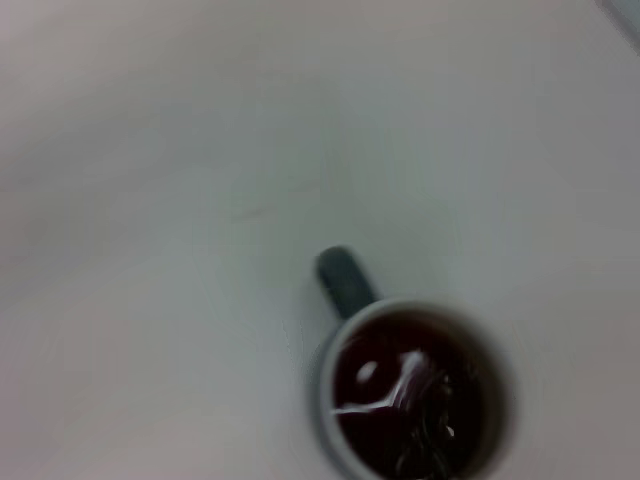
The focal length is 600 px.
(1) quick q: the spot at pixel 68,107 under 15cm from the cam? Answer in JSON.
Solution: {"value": false}
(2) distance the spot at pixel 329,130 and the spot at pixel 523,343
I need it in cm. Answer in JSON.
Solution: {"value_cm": 16.4}
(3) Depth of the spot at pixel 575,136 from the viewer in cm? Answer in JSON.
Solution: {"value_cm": 36.5}
